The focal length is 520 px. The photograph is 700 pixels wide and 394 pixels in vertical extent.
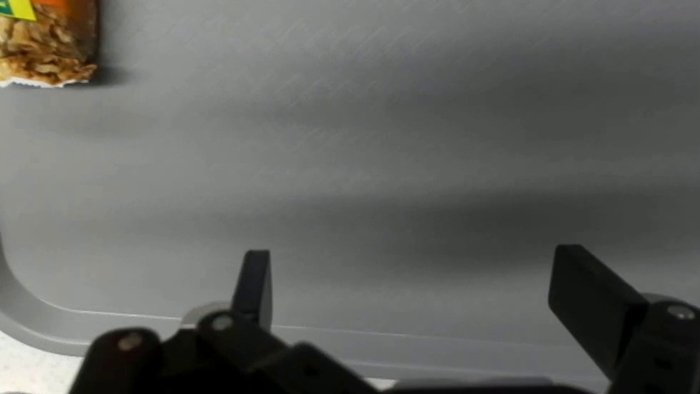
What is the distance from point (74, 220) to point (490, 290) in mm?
227

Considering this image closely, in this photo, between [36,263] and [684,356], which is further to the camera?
[36,263]

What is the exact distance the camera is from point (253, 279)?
13.5cm

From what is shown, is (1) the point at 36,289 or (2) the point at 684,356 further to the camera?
(1) the point at 36,289

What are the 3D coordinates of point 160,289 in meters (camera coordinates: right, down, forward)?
(-0.106, 0.052, 0.285)

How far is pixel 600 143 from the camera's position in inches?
10.16

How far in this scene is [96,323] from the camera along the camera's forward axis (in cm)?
28.8

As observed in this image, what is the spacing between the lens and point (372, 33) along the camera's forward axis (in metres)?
0.231

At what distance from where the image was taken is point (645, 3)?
0.232 m

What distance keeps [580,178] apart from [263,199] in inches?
6.19

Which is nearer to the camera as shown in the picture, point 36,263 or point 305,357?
point 305,357

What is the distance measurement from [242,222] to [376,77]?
0.100 m

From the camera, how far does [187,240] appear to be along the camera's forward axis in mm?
273

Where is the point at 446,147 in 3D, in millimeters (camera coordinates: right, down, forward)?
(46, -24, 256)

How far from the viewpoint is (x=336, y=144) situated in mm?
253

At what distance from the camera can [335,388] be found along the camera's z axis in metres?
0.085

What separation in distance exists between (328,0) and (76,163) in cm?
14.5

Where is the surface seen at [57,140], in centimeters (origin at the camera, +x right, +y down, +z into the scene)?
(-14.2, -2.8, 24.5)

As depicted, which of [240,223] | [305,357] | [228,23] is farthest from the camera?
[240,223]

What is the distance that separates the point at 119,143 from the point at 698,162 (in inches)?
11.04

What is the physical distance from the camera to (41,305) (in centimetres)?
28.3

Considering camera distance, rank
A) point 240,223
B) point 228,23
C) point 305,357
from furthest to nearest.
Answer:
point 240,223 → point 228,23 → point 305,357

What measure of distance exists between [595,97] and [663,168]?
0.053 meters
